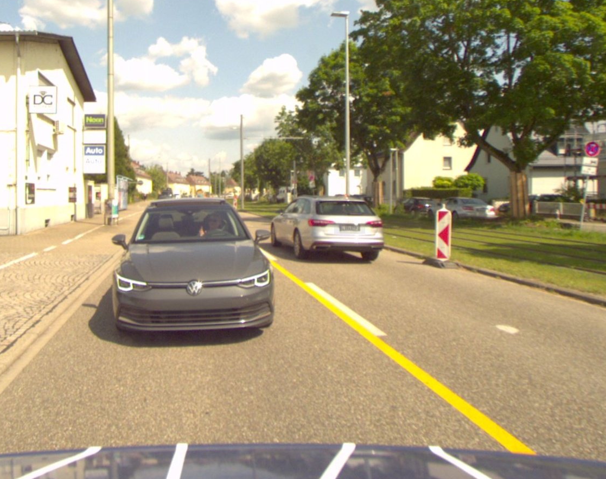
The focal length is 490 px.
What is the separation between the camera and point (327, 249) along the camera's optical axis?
947cm

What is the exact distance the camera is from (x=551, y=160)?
4748 centimetres

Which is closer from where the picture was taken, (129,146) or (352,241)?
(352,241)

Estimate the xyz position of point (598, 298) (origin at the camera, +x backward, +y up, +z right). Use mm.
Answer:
(-8732, -816, 4131)

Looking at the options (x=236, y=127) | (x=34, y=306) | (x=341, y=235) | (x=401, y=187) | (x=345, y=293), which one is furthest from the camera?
(x=401, y=187)

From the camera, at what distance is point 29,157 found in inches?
636

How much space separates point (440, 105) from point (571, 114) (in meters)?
5.29

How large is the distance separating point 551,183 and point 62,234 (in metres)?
42.1

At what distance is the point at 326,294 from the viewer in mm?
8283

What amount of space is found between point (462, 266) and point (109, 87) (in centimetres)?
1735

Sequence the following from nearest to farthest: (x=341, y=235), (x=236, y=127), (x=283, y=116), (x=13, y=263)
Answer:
(x=341, y=235), (x=13, y=263), (x=236, y=127), (x=283, y=116)

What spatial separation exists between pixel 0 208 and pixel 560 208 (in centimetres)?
3459

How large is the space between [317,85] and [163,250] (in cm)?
3581

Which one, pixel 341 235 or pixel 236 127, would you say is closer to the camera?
pixel 341 235

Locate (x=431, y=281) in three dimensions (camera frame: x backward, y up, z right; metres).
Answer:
(-10.09, -0.74, 2.17)

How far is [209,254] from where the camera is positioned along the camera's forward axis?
5803 mm

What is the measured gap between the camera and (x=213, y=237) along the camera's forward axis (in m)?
6.90

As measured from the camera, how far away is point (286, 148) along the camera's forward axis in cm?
7064

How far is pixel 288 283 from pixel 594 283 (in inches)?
222

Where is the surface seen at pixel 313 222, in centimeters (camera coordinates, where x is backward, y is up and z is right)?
(-1060, 38, 7)

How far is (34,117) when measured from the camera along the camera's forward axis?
54.7ft

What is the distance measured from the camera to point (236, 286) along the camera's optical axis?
5.00 m

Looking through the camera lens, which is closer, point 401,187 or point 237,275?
point 237,275
